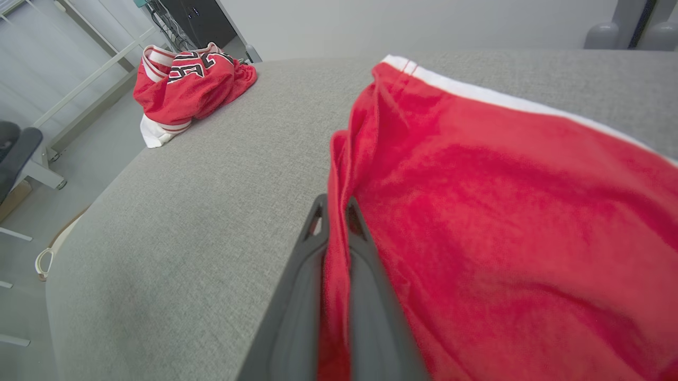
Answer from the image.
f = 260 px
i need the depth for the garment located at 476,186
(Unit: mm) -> 136 millimetres
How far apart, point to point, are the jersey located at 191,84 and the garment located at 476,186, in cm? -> 37.1 centimetres
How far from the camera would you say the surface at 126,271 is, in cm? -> 24.2 centimetres
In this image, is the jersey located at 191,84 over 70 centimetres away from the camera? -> no
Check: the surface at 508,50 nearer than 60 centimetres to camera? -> yes
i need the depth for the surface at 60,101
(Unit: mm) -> 2562 millimetres
